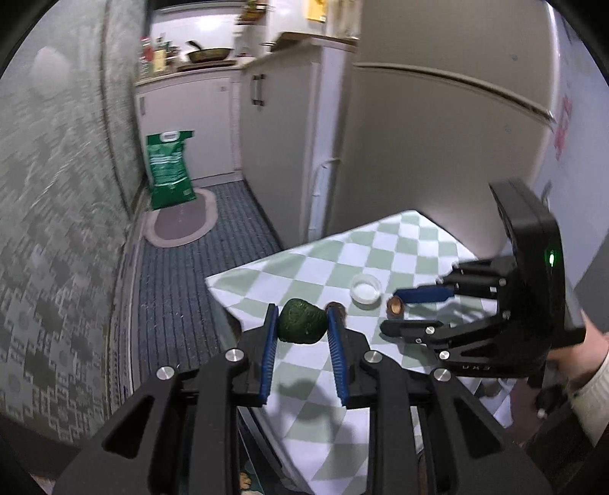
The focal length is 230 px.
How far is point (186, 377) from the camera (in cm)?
7.0
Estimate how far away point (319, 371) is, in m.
0.16
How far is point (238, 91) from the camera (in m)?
1.02
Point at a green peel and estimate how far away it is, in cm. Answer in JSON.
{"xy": [303, 321], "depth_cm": 11.0}
